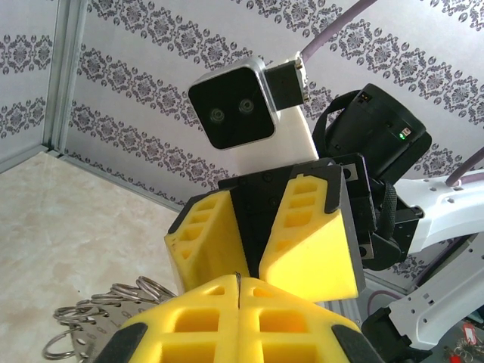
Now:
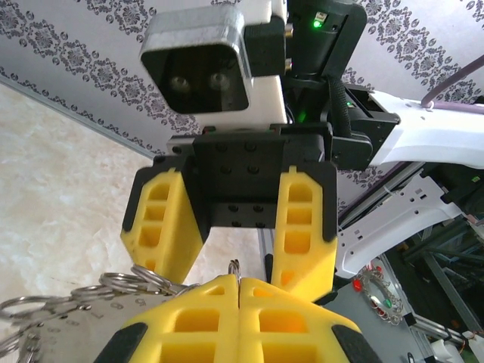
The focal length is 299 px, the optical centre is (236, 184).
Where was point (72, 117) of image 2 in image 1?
[149, 197]
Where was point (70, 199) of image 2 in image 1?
[145, 268]
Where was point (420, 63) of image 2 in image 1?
[476, 109]
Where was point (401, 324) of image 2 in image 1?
out of view
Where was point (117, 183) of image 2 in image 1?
hidden
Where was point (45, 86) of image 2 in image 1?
[130, 174]
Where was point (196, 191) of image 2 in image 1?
moved
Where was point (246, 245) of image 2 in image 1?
hidden
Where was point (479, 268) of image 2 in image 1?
out of view
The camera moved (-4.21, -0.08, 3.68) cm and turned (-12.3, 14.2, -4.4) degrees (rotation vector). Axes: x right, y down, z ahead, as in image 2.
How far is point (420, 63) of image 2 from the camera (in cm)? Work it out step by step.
Same point in image 1: (476, 109)
Lens distortion: small
With the camera's turn undone = (476, 109) rotated by (12.3, -14.2, 4.4) degrees = (390, 68)
Disparity in x = 390 - 420 = -30 px
Pixels from centre = 390 - 236 = 154 px
Depth = (focal length * move right - pixels from centre * move ahead) / disparity = (299 * (-4.21) - 154 * 3.68) / (-30) = (-1258.79 - 566.72) / (-30) = -1825.51 / (-30) = 60.9 cm
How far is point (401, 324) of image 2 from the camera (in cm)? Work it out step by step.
Same point in image 1: out of view, so can't triangulate
Depth ≈ 79.2 cm
